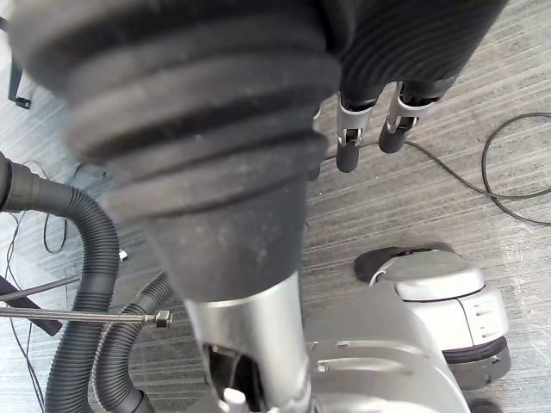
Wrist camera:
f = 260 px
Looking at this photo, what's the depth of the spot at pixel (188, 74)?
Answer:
38 millimetres.
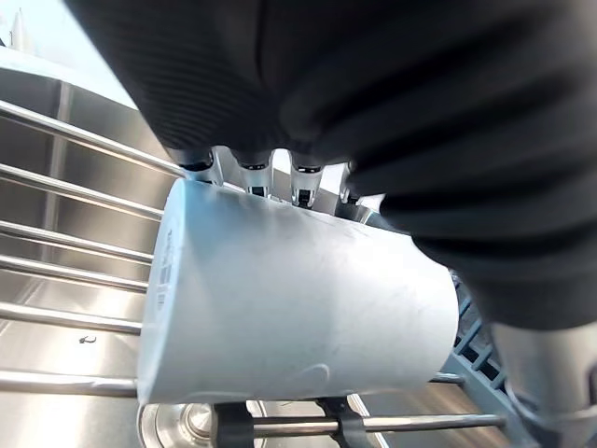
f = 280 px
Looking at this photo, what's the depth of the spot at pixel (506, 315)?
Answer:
66 millimetres.
